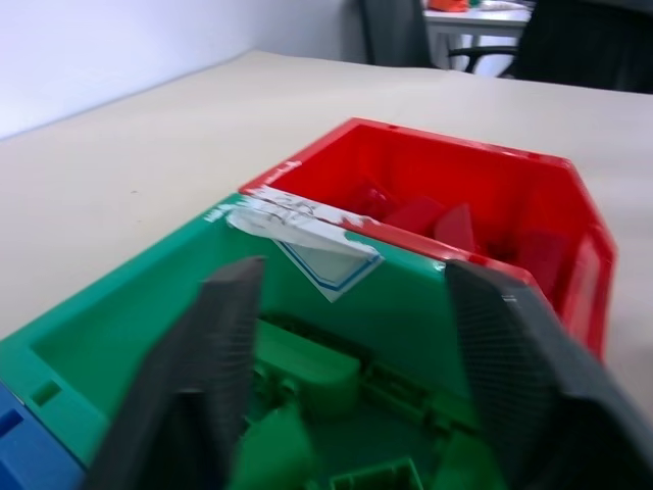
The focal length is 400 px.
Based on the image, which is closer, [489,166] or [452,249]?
[452,249]

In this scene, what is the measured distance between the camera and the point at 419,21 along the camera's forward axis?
99.7cm

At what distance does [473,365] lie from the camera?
8.3 centimetres

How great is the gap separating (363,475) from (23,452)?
100 mm

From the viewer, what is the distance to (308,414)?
0.176 meters

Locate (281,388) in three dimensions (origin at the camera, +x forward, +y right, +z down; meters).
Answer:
(0.172, -0.019, 0.061)

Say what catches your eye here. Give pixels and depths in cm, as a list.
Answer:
- green blocks [305, 380]: 16.6 cm

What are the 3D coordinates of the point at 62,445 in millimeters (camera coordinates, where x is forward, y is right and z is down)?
(105, -70, 53)

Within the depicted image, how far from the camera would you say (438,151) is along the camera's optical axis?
252 millimetres

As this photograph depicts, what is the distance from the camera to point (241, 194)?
19.8 centimetres

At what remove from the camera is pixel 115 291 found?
14.8cm

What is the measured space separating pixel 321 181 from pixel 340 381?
0.415ft

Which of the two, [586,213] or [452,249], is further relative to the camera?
[586,213]

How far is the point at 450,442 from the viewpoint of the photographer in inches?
6.17

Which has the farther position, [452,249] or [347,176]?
[347,176]

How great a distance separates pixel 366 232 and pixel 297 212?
3.5cm

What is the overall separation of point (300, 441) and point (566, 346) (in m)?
0.108

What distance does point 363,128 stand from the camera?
26.9 centimetres
